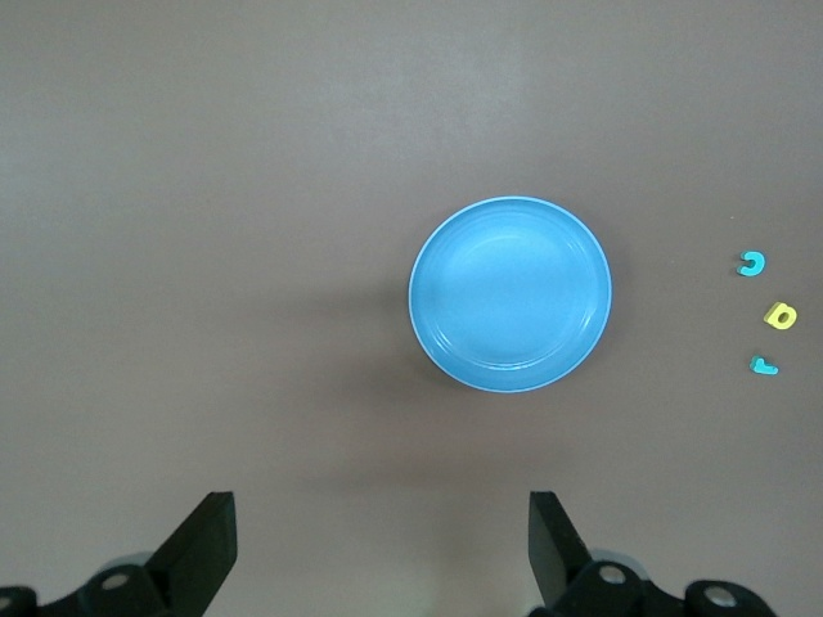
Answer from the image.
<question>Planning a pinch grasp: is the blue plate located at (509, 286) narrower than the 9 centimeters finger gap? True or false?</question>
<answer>False</answer>
